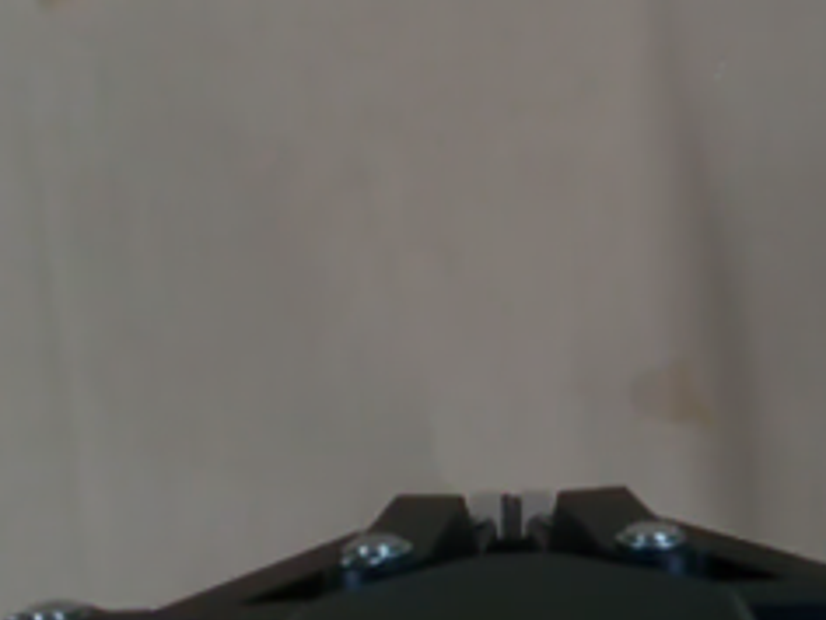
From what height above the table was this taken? 29.1 centimetres.
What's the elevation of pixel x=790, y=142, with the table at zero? 0.0 centimetres.
